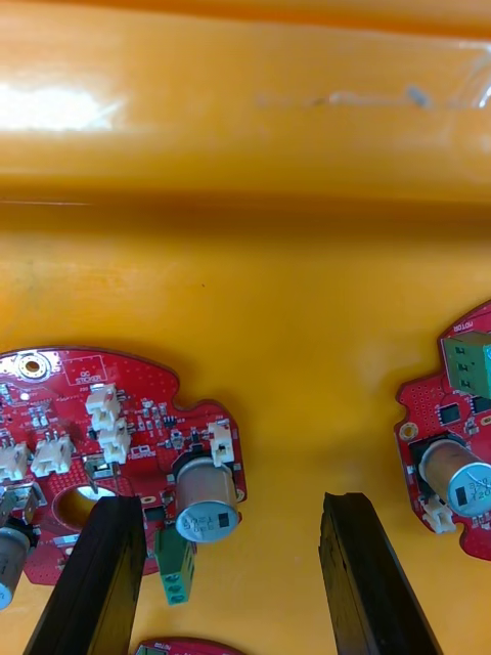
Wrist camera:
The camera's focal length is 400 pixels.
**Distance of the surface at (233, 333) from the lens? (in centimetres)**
Around 11.2cm.

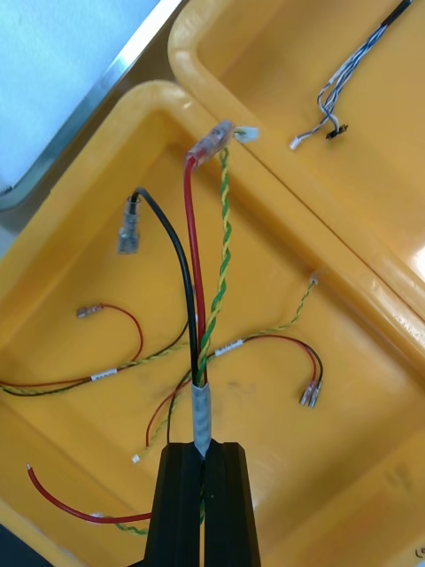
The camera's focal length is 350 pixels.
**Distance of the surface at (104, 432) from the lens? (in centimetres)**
Around 30.4cm.

